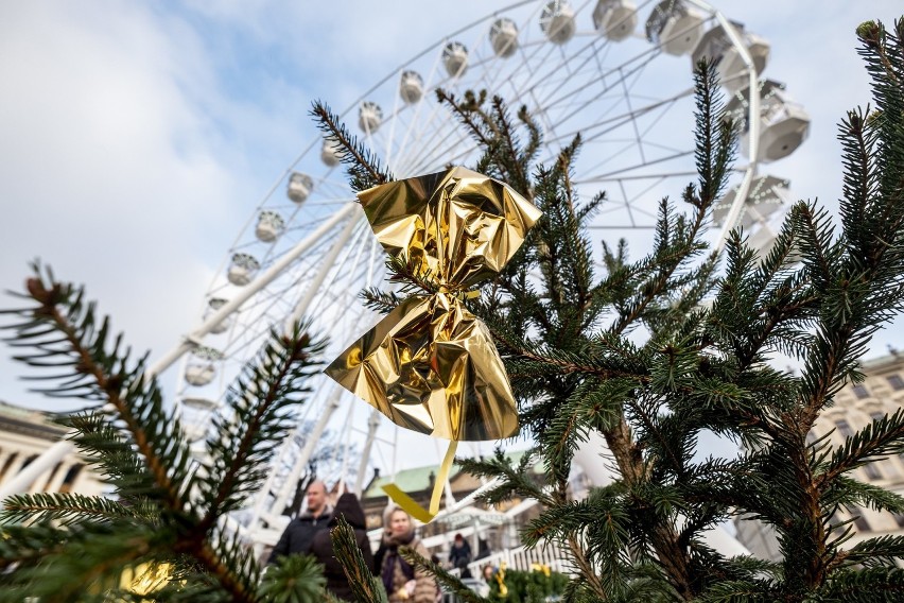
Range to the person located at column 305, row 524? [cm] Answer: about 470.4 cm
